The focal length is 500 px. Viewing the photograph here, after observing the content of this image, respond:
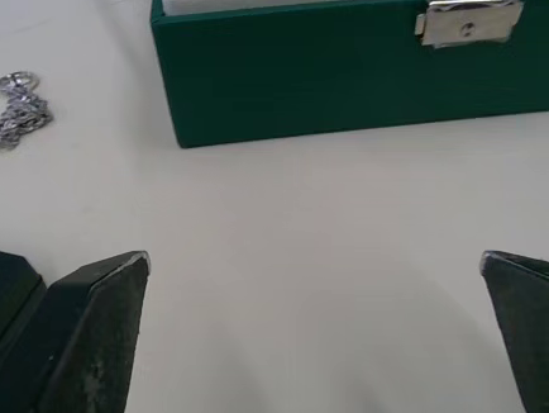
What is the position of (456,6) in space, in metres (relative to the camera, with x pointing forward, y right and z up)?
(0.178, 0.064, 0.071)

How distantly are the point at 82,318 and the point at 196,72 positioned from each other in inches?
5.44

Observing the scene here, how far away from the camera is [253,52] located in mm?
186

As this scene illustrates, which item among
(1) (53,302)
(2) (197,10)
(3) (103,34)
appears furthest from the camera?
(3) (103,34)

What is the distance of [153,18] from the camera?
0.579 feet

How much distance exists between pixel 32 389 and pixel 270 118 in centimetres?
16.4

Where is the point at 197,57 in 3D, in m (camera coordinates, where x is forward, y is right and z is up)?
(0.184, -0.028, 0.054)

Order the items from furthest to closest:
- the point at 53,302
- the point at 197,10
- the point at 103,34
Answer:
the point at 103,34
the point at 197,10
the point at 53,302

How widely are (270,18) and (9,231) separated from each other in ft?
0.433

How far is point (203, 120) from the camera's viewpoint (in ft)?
0.670

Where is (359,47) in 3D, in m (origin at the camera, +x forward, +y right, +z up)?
(0.191, 0.032, 0.060)

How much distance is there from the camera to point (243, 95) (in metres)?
0.197

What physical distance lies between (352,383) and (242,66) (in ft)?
0.388

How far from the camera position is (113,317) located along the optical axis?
0.256ft

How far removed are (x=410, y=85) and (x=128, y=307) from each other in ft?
0.517

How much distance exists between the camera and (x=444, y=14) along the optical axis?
0.180 m

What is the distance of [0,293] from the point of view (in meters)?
0.147

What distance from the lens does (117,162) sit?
0.222 metres

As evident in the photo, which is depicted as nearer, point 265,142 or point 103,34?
point 265,142

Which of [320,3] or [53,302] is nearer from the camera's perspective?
[53,302]

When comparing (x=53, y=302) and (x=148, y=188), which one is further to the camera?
(x=148, y=188)

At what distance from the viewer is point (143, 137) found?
23.1cm

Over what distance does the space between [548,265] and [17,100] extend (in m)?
0.245
